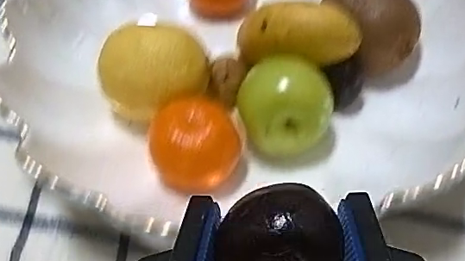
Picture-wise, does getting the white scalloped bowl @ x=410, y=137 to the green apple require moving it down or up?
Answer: Up
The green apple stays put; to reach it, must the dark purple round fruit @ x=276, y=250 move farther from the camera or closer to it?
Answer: Farther
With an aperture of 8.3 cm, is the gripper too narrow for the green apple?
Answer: No
